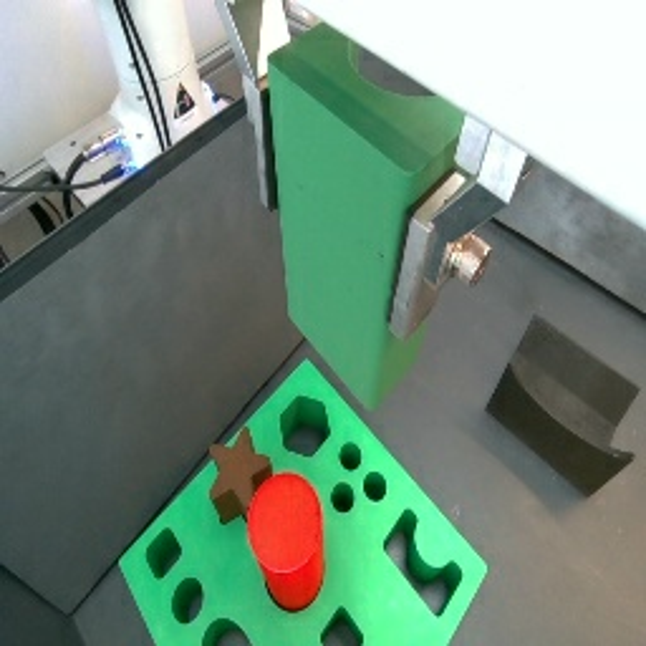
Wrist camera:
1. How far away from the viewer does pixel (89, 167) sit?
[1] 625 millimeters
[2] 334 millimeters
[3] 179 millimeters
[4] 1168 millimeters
[1] 625 millimeters
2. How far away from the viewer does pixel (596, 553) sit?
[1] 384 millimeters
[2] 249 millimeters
[1] 384 millimeters
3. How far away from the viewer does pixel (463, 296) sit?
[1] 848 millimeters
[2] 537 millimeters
[2] 537 millimeters
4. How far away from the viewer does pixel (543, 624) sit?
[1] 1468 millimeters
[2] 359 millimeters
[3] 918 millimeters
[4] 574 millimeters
[2] 359 millimeters
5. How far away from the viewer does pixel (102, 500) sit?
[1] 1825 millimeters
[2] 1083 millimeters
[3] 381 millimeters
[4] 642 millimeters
[3] 381 millimeters
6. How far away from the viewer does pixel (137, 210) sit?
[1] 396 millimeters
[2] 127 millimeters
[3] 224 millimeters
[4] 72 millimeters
[1] 396 millimeters
